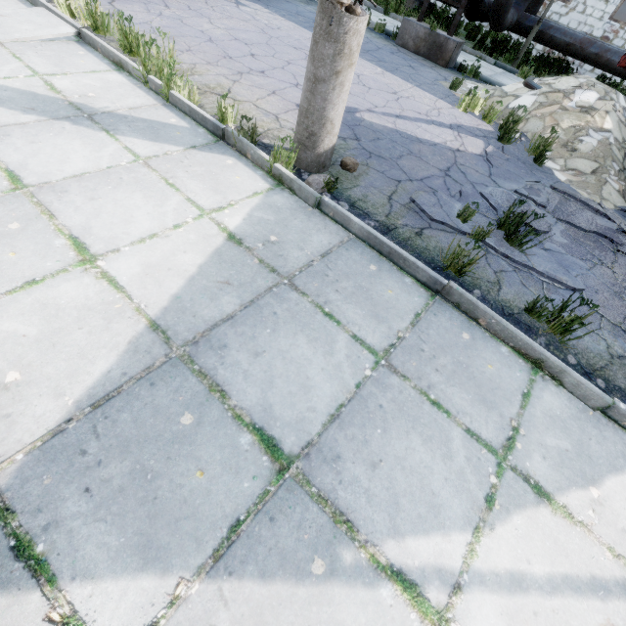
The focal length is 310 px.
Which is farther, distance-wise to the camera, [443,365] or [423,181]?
[423,181]

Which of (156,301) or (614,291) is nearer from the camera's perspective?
(156,301)

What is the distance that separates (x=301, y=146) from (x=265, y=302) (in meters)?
2.13

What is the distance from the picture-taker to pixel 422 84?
717 cm

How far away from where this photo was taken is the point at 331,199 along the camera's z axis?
11.4 feet

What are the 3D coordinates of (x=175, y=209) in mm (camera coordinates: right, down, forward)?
(-1225, -920, 2791)

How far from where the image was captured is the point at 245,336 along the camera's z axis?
2.18m

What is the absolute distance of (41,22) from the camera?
437cm

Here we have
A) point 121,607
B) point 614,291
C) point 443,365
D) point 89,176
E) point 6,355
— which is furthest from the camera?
point 614,291

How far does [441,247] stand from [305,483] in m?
2.73

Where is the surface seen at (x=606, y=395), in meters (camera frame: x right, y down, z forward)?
(2.27, 0.64, 2.41)

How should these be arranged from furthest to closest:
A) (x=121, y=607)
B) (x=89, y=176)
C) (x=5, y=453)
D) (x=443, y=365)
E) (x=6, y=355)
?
(x=89, y=176)
(x=443, y=365)
(x=6, y=355)
(x=5, y=453)
(x=121, y=607)

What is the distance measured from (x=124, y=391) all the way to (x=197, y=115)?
11.3ft

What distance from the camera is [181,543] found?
1.45 m

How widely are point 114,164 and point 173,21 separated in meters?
5.10

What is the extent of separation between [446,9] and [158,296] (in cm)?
2034

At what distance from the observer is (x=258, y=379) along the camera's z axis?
6.60ft

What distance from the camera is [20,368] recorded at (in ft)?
5.69

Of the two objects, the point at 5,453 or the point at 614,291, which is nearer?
the point at 5,453

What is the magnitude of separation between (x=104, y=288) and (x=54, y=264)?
0.40 metres

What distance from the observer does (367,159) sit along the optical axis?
167 inches

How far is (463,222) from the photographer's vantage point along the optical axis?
3703 millimetres

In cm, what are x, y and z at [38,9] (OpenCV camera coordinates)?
(-401, -444, 457)
